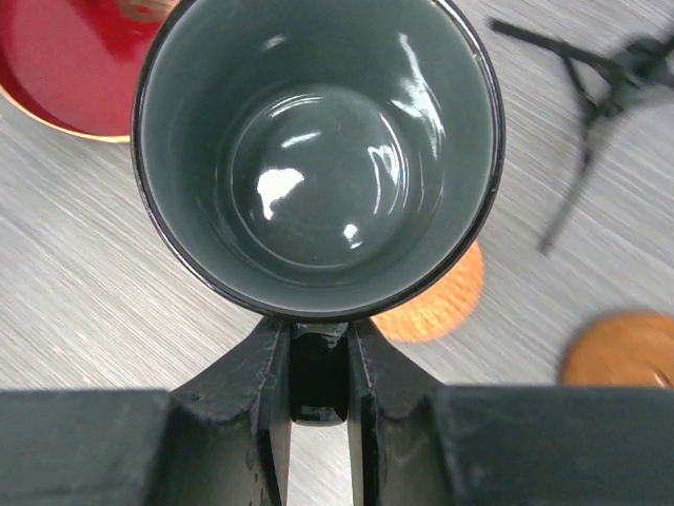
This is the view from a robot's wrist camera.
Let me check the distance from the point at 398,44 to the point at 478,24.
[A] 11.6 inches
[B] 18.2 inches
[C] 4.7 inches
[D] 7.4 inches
A
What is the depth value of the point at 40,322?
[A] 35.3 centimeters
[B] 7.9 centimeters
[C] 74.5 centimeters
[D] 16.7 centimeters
A
